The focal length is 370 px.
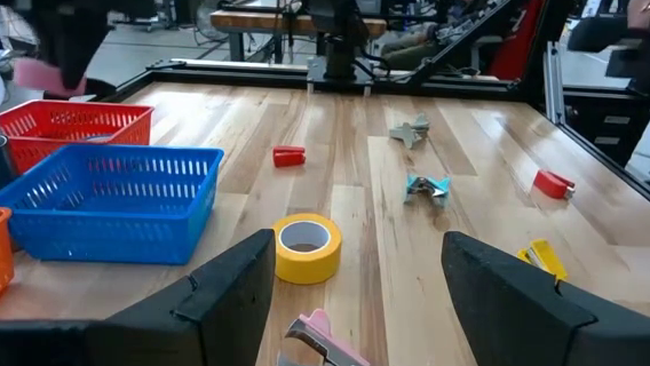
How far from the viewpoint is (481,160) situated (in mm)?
499

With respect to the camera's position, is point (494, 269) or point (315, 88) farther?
point (315, 88)

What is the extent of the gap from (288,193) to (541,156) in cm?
36.4

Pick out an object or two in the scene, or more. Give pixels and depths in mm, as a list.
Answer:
- pink staple remover (319,349): 229 mm
- yellow tape roll (307,247): 318 mm

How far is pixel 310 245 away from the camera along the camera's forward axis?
1.049 feet

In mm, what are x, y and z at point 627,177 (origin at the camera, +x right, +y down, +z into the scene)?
(391, -7, 471)

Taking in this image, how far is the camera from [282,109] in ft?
2.094

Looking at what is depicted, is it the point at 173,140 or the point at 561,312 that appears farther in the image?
the point at 173,140

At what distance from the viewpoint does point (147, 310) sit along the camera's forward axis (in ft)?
0.200

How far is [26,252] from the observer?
0.313m

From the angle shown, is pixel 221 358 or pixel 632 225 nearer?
pixel 221 358

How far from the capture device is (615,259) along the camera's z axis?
13.15 inches

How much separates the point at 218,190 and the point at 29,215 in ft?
0.568

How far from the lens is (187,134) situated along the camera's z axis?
534 millimetres

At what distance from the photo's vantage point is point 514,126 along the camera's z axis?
615 millimetres

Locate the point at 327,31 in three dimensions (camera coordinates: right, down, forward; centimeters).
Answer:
(0.5, -26.7, 65.6)

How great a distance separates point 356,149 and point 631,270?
32.2 cm

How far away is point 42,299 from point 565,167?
23.06 inches
